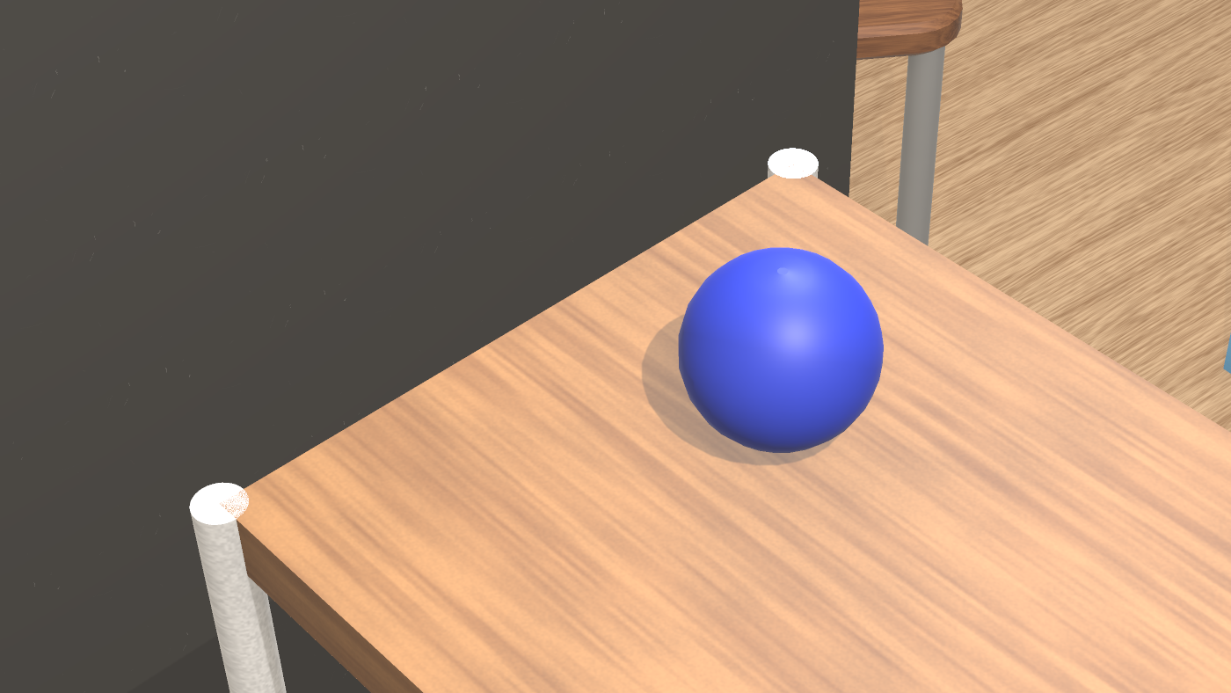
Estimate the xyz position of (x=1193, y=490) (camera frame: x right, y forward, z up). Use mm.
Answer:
(111, 430, -28)

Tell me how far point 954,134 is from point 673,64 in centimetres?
165.1

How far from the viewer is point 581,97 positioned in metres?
0.73

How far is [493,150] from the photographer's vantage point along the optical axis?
28.34 inches

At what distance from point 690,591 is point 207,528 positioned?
0.312ft

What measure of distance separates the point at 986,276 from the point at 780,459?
178.4 centimetres

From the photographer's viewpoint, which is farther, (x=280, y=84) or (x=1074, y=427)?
(x=280, y=84)

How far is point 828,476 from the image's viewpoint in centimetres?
43.6

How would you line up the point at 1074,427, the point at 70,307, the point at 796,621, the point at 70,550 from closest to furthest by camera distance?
the point at 796,621 → the point at 1074,427 → the point at 70,307 → the point at 70,550

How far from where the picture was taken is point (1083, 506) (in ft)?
1.40

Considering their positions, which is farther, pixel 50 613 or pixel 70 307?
pixel 50 613

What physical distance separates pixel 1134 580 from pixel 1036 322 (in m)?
0.07

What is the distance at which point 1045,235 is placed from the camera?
2235mm

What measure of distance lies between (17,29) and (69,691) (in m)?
0.24

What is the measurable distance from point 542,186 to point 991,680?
376 millimetres

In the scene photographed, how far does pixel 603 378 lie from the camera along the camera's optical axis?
0.46 meters

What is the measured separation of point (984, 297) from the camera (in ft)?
1.56

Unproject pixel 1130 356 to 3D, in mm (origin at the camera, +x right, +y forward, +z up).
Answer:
(484, 2098, -9)

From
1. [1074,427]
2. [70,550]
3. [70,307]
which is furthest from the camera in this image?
[70,550]

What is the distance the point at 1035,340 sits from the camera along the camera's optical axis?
1.521ft

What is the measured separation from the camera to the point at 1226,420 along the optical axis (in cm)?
203.0

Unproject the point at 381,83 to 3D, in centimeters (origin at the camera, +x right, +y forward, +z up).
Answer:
(-7.1, 67.4, 7.9)
